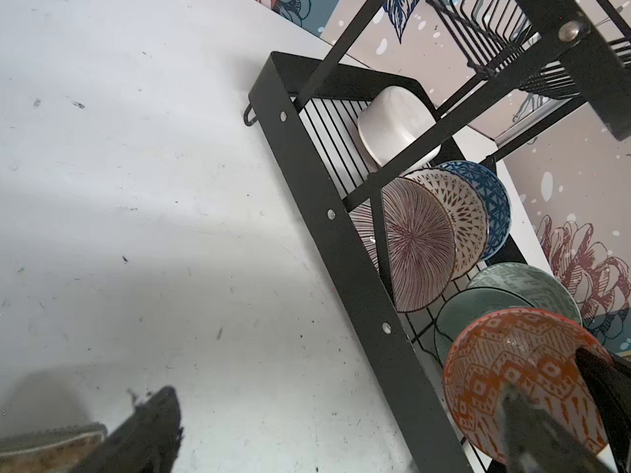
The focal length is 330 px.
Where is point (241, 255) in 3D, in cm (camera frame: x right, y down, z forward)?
(-6.1, 1.4, 28.2)

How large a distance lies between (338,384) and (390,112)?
274 millimetres

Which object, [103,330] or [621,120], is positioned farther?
[103,330]

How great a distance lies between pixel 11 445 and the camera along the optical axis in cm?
14.2

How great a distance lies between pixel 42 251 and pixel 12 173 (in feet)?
0.173

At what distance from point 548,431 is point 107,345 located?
0.737 ft

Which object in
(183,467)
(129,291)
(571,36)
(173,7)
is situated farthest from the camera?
(173,7)

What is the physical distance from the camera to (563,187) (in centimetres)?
70.2

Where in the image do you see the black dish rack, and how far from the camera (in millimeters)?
(327, 210), 279 millimeters

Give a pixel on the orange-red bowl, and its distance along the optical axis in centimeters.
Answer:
(509, 362), 26.4 centimeters

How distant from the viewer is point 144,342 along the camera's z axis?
0.222 meters

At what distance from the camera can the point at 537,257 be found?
62.9cm

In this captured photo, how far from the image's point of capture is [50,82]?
252mm

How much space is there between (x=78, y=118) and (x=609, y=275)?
858 mm

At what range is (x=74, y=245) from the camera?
22.2 cm

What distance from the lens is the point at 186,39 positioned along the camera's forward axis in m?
0.345

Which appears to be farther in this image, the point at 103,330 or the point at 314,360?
the point at 314,360

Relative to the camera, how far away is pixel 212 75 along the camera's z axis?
0.346 meters

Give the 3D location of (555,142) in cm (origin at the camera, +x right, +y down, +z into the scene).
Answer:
(56.9, -20.8, 72.6)
